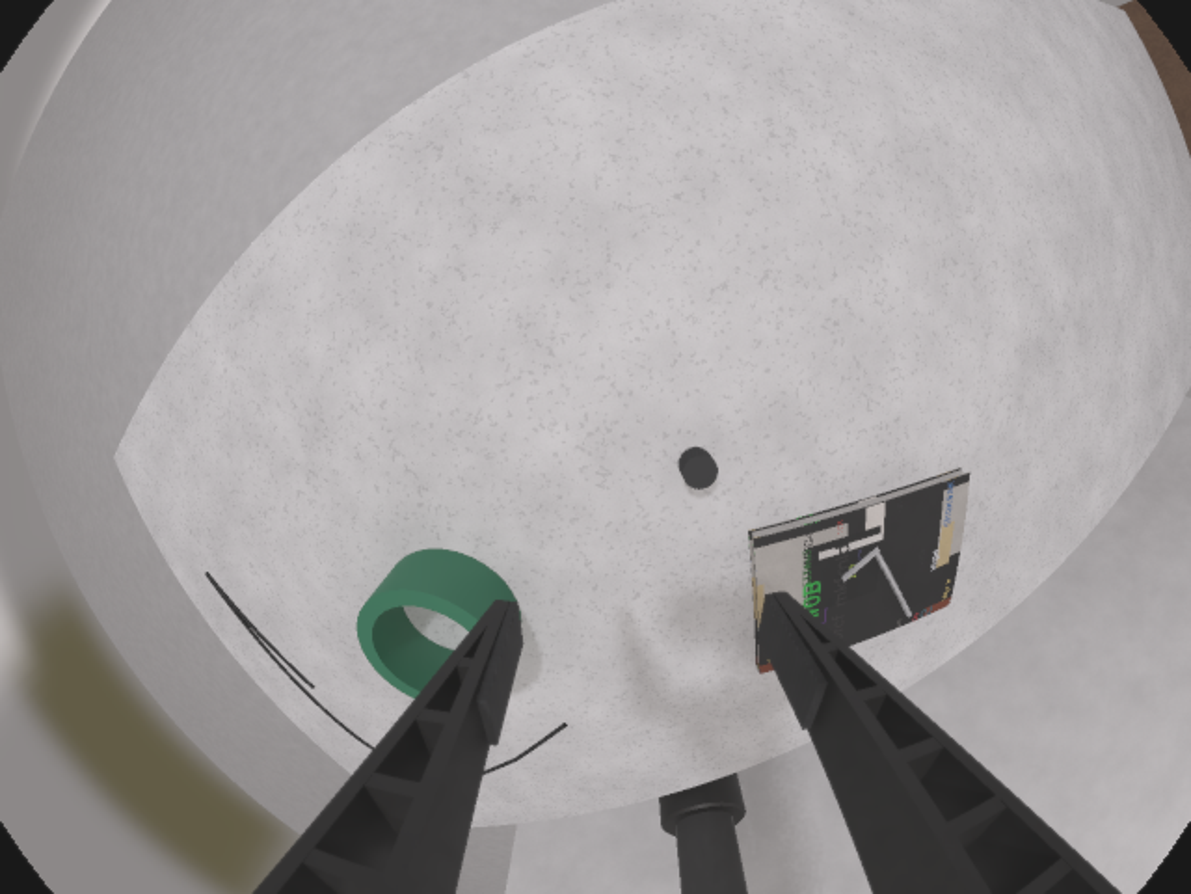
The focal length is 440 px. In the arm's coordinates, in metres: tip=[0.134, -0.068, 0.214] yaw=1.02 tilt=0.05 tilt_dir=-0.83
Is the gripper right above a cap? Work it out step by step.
Cap: at (698, 468)
Spot straight below the gripper: (626, 466)
Offset right in the picture ≈ 0.037 m
Offset up in the picture ≈ 0.003 m
Picture right, in the arm's axes = (cos(yaw), sin(yaw)) = (cos(1.02), sin(1.02)) = (0.523, 0.852)
Picture up, in the arm's axes = (-sin(yaw), cos(yaw)) = (-0.852, 0.523)
Move = offset right × picture right + offset up × picture up = 0.037 × (0.523, 0.852) + 0.003 × (-0.852, 0.523) = (0.017, 0.033) m
New position = tip + move = (0.134, -0.068) + (0.017, 0.033) = (0.151, -0.035) m
Length of the move = √(0.017² + 0.033²) = 0.037 m
Lined up (within 0.02 m)? 0.037 ≥ 0.02, so no
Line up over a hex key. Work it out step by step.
Hex key: at (884, 568)
Spot straight below the gripper: (626, 466)
Offset right in the picture ≈ 0.175 m
Offset up in the picture ≈ -0.072 m
Picture right, in the arm's axes = (cos(yaw), sin(yaw)) = (cos(1.02), sin(1.02)) = (0.523, 0.852)
Picture up, in the arm's axes = (-sin(yaw), cos(yaw)) = (-0.852, 0.523)
Move = offset right × picture right + offset up × picture up = 0.175 × (0.523, 0.852) + (-0.072) × (-0.852, 0.523) = (0.153, 0.111) m
New position = tip + move = (0.134, -0.068) + (0.153, 0.111) = (0.287, 0.043) m
Length of the move = √(0.153² + 0.111²) = 0.189 m
Lined up before moving (within 0.02 m)? 0.189 ≥ 0.02, so no
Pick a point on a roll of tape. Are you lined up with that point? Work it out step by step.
Roll of tape: at (434, 589)
Spot straight below the gripper: (626, 466)
Offset right in the picture ≈ -0.104 m
Offset up in the picture ≈ -0.056 m
Picture right, in the arm's axes = (cos(yaw), sin(yaw)) = (cos(1.02), sin(1.02)) = (0.523, 0.852)
Picture up, in the arm's axes = (-sin(yaw), cos(yaw)) = (-0.852, 0.523)
Move = offset right × picture right + offset up × picture up = -0.104 × (0.523, 0.852) + (-0.056) × (-0.852, 0.523) = (-0.007, -0.118) m
New position = tip + move = (0.134, -0.068) + (-0.007, -0.118) = (0.127, -0.186) m
Length of the move = √((-0.007)² + (-0.118)²) = 0.118 m
Lined up (within 0.02 m)? 0.118 ≥ 0.02, so no
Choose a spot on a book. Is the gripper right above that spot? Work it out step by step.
Book: at (845, 537)
Spot straight below the gripper: (626, 466)
Offset right in the picture ≈ 0.138 m
Offset up in the picture ≈ -0.047 m
Picture right, in the arm's axes = (cos(yaw), sin(yaw)) = (cos(1.02), sin(1.02)) = (0.523, 0.852)
Picture up, in the arm's axes = (-sin(yaw), cos(yaw)) = (-0.852, 0.523)
Move = offset right × picture right + offset up × picture up = 0.138 × (0.523, 0.852) + (-0.047) × (-0.852, 0.523) = (0.112, 0.093) m
New position = tip + move = (0.134, -0.068) + (0.112, 0.093) = (0.246, 0.025) m
Length of the move = √(0.112² + 0.093²) = 0.146 m
Lined up (within 0.02 m)? 0.146 ≥ 0.02, so no
